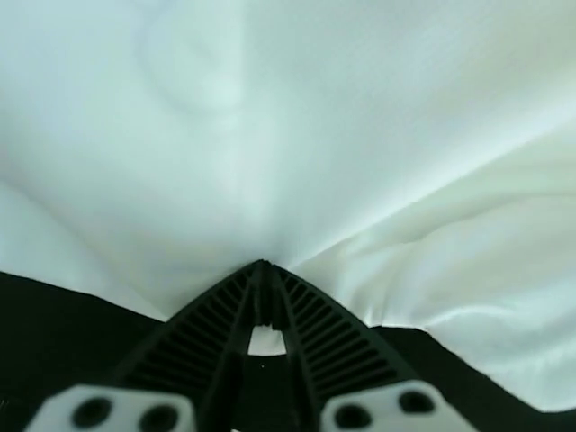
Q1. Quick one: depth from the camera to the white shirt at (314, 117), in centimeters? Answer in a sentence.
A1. The white shirt at (314, 117) is at a depth of 12.1 centimetres.

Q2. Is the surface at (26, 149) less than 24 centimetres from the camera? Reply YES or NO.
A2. YES.

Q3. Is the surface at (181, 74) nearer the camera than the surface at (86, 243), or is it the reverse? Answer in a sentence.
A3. For the surface at (181, 74) versus the surface at (86, 243), closer to the camera is the surface at (181, 74).

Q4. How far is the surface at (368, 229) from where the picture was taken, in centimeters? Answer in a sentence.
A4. The scene depth at the surface at (368, 229) is 13.9 centimetres.

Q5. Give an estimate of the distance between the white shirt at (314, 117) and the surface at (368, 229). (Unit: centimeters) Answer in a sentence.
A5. The vector from the white shirt at (314, 117) to the surface at (368, 229) has a length of 4.3 centimetres.

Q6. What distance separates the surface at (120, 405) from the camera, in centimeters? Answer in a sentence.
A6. From the lens, the surface at (120, 405) is about 7.3 centimetres away.

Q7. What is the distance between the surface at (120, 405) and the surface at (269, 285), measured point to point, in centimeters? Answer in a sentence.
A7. Going straight from the surface at (120, 405) to the surface at (269, 285) covers 5.7 centimetres.

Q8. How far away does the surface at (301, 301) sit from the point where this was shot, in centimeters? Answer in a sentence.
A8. From where the picture was taken, the surface at (301, 301) is about 11.0 centimetres away.

